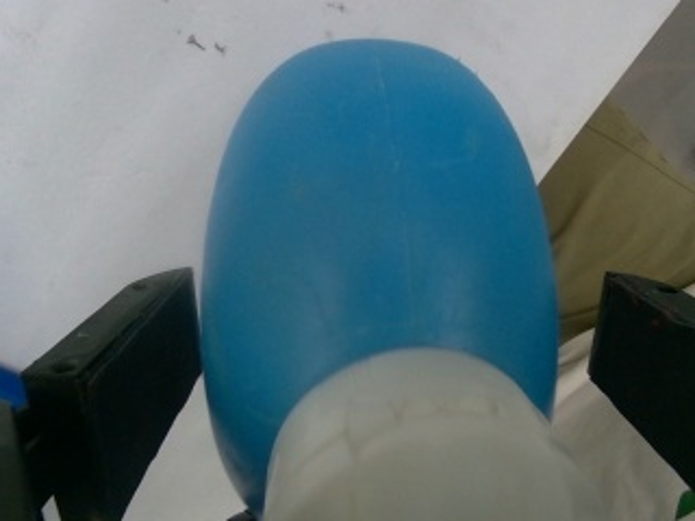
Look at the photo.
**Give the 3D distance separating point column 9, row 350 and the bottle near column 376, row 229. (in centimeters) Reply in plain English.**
Point column 9, row 350 and the bottle near column 376, row 229 sit about 23.0cm from each other.

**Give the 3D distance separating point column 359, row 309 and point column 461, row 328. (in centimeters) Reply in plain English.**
Point column 359, row 309 and point column 461, row 328 sit about 1.6cm from each other.

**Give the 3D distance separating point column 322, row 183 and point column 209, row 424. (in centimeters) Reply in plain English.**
Point column 322, row 183 and point column 209, row 424 sit about 20.3cm from each other.

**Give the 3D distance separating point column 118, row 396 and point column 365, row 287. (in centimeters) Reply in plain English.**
Point column 118, row 396 and point column 365, row 287 sit about 4.0cm from each other.

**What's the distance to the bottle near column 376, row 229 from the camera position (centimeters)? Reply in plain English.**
The scene depth at the bottle near column 376, row 229 is 7.5cm.

